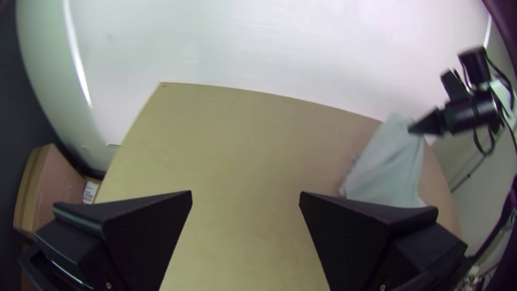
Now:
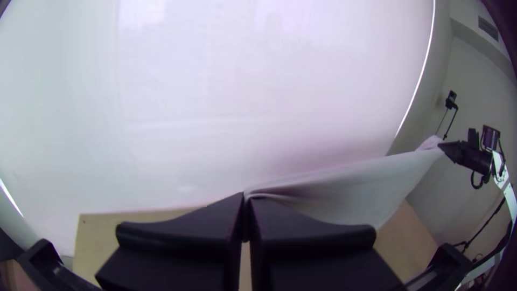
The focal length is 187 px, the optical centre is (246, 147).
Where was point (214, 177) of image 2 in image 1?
[296, 72]
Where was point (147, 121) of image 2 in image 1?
[260, 8]
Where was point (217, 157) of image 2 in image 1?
[303, 54]
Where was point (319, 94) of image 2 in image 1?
[385, 35]
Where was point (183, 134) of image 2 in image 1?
[284, 26]
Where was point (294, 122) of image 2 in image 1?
[365, 49]
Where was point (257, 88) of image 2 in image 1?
[341, 11]
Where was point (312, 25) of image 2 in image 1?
out of view
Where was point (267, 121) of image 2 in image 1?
[345, 39]
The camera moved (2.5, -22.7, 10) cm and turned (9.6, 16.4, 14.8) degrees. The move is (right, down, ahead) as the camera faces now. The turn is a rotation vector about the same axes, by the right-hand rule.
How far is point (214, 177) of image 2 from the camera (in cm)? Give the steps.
In image 1: (296, 72)
Lens distortion: too large to triangulate
Depth by eye ≈ 47.2 cm
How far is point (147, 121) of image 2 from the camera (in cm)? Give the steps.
In image 1: (260, 8)
Lens distortion: too large to triangulate
Depth by eye ≈ 32.0 cm
